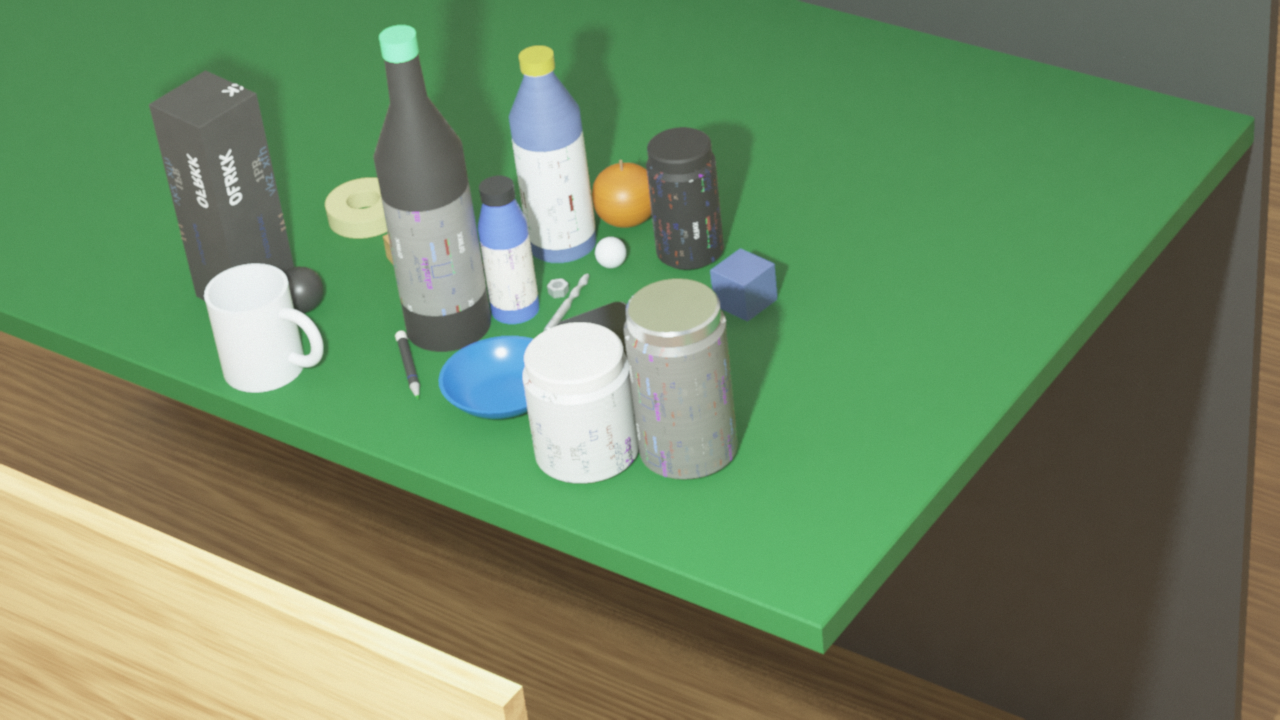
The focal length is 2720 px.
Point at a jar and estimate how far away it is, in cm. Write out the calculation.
Location: (680, 379)
Edge pixels: (669, 280), (694, 478)
Apparent size = sqrt((694 - 669)**2 + (478 - 280)**2) = 200 px
Actual size ~ 16.4 cm
Distance from the camera = focal length * actual size / apparent size = 2720 * 16.4 / 200 = 223.0 cm
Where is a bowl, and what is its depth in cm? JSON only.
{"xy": [488, 378], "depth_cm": 234.6}
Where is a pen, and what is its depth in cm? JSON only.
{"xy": [408, 363], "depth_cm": 236.5}
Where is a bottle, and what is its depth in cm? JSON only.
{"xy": [506, 252], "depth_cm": 236.4}
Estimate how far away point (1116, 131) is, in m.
2.557
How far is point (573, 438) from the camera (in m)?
2.193
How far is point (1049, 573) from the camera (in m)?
3.074
